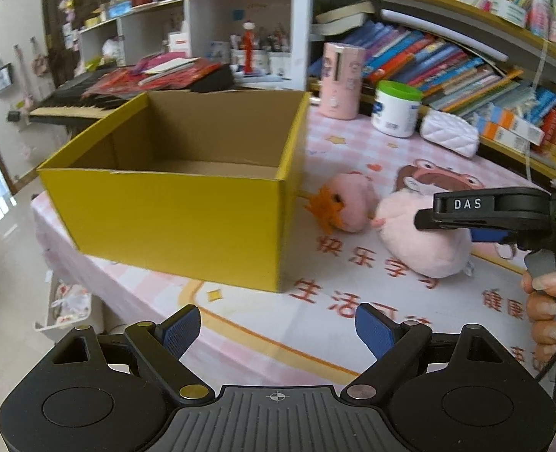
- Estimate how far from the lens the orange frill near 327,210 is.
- From the viewpoint of this photo, the orange frill near 327,210 is 11.7 inches away.
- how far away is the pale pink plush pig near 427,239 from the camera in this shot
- The distance from the camera to the pale pink plush pig near 427,239 is 9.1 inches.
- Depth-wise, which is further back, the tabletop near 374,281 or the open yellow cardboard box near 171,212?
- Of the pair the tabletop near 374,281 and the open yellow cardboard box near 171,212, the one farther out is the tabletop.
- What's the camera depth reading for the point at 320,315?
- The distance between the lens and the point at 320,315 is 9.4 inches.
